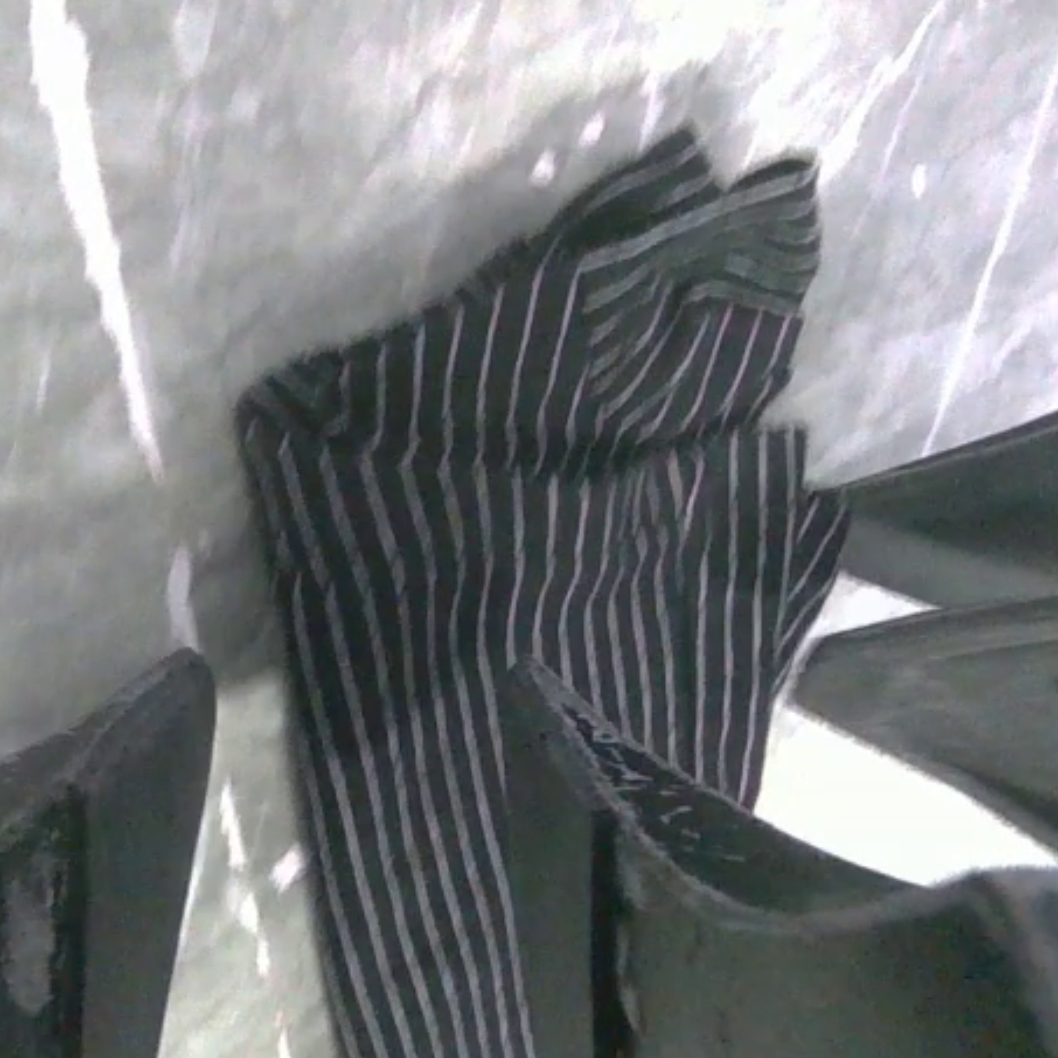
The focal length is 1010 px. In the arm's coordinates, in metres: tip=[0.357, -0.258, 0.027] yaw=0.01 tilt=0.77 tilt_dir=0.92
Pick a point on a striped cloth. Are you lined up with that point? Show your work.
Striped cloth: pixel (536, 503)
Going straight down, the gripper lands at: (319, 645)
Gap right in the image ≈ 0.035 m
Gap up in the image ≈ 0.021 m
Image right, in the arm's axes = (cos(yaw), sin(yaw)) = (cos(0.01), sin(0.01)) = (1.000, 0.010)
Image up, in the arm's axes = (-sin(yaw), cos(yaw)) = (-0.010, 1.000)
Move = gap right × image right + gap up × image up = 0.035 × (1.000, 0.010) + 0.021 × (-0.010, 1.000) = (0.035, 0.021) m
Goal = tip + move = (0.357, -0.258) + (0.035, 0.021) = (0.392, -0.237) m
Distance to move = √(0.035² + 0.021²) = 0.041 m
Lined up (within 0.02 m)? 0.041 ≥ 0.02, so no
